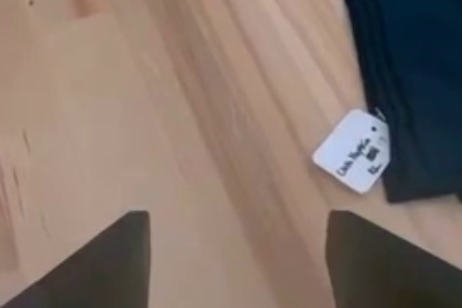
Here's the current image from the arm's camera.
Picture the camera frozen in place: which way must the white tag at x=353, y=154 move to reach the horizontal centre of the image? left
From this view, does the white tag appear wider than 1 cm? yes
